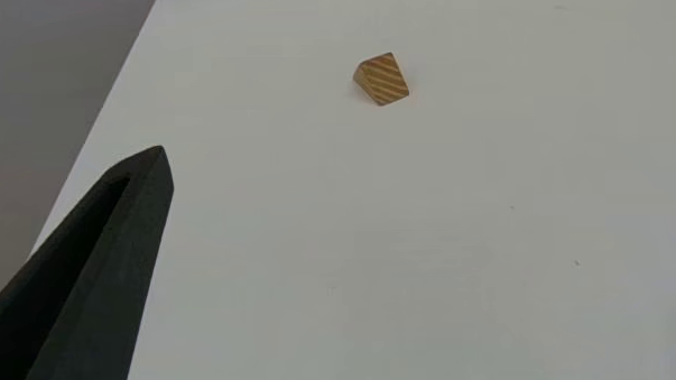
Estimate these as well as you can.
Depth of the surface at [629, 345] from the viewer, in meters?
0.330 meters
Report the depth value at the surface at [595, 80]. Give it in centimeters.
49.4 centimeters
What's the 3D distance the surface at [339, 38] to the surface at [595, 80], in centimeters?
21.0 centimeters
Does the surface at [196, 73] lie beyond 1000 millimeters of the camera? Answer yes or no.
no
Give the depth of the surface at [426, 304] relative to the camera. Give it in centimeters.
37.2 centimeters
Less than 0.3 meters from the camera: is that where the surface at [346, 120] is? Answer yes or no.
no
